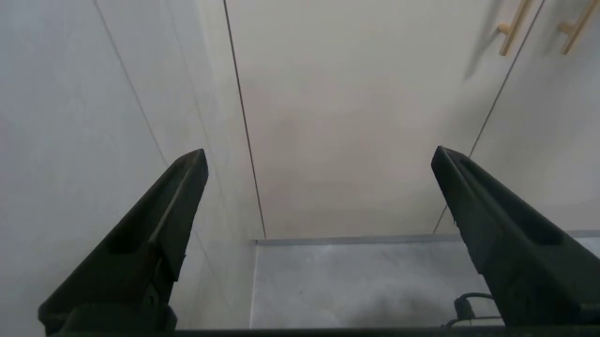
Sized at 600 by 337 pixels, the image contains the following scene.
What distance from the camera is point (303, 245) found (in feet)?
2.527

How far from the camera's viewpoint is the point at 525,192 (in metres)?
0.667

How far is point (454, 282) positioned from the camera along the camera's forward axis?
2.355ft

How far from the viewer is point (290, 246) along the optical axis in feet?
2.516

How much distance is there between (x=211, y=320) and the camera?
0.409 meters
